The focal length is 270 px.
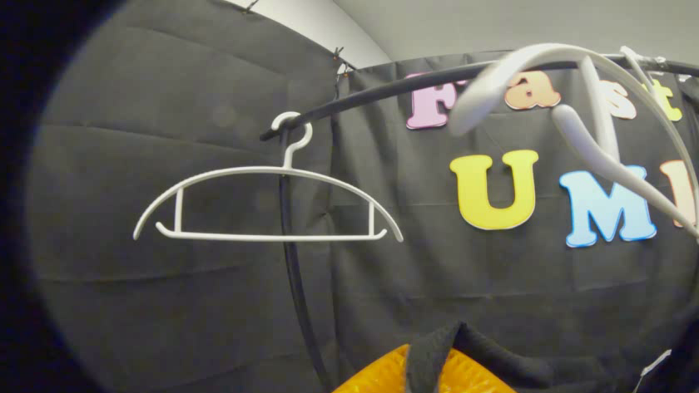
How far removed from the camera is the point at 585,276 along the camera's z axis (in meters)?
0.428

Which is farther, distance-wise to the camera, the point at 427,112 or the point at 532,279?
the point at 427,112

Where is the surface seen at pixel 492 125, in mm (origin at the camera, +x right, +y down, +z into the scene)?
(394, -239, 655)

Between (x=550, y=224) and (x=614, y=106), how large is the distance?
0.505 meters

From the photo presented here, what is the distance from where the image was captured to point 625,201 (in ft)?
1.301

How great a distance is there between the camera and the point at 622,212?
39.9cm

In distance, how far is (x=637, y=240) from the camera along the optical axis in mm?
355

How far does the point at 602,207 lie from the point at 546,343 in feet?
1.428

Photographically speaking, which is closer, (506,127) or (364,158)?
(506,127)

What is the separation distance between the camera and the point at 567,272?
0.461m

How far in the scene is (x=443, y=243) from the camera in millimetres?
672

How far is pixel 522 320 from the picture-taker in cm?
49.5

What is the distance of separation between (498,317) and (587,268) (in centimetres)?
27.8

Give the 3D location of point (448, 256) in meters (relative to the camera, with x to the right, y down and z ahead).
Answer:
(0.259, 0.183, 0.658)

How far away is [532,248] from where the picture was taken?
21.09 inches

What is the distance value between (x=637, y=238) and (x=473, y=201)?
487 mm

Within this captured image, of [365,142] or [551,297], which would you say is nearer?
[551,297]

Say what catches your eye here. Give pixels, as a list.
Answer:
- bare white hanger (602,130)
- white garment tag (660,359)
- black rail (403,86)
- black upright pole (296,281)
- black knitted garment (519,372)
